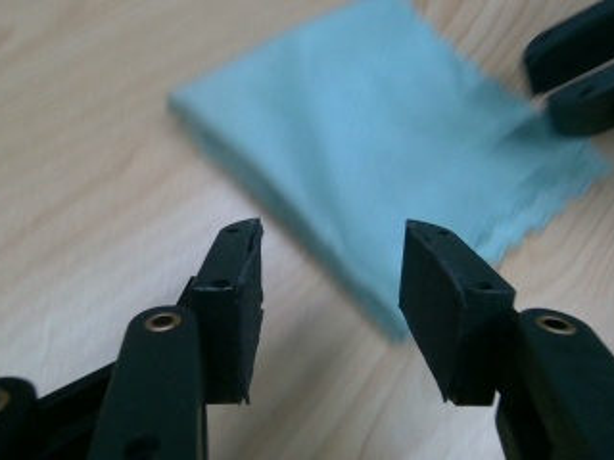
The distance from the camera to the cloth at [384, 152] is 0.17 metres.
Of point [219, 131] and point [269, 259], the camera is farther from point [219, 131].
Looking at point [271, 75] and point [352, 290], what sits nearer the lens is point [352, 290].
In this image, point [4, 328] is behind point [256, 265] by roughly 0.03 metres.
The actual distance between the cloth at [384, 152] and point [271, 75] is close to 0.06 metres.
